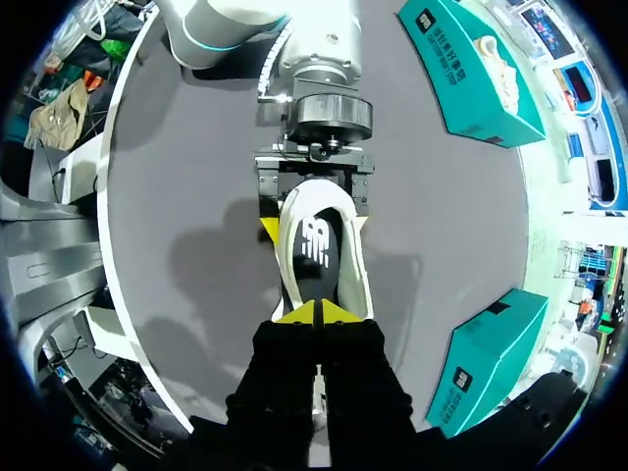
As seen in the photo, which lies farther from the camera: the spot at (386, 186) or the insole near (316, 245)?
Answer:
The spot at (386, 186).
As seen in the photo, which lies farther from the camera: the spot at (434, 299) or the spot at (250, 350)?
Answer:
The spot at (434, 299).
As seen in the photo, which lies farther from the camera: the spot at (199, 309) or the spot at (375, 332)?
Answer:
The spot at (199, 309).
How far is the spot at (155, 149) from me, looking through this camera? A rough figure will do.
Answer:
227 mm.
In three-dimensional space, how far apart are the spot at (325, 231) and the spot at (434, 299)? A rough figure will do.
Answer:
253 mm.
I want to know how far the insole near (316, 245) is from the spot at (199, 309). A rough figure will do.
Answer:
198 mm.
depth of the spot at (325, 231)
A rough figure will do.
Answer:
230 mm.
